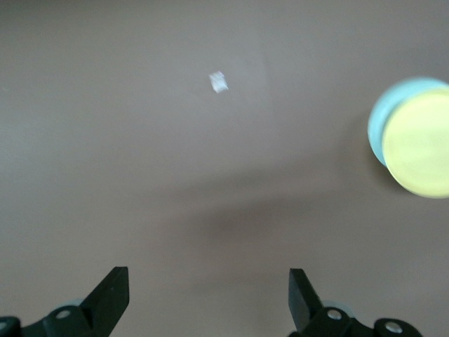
**Question:** how much to nudge the hand left or right for the yellow plate at (420, 144)
Answer in inches. Tell me briefly.
**Answer:** Something like 12.1 inches right.

**Question:** How far is the yellow plate at (420, 144) in front of your fingers, counting only the direction they point in inches? Tell me briefly.
**Answer:** Roughly 10.1 inches.

**Question:** How distant is the small white scrap at (218, 81) from the gripper fingertips in inches? Tell me briefly.
**Answer:** Around 16.3 inches, I'd say.

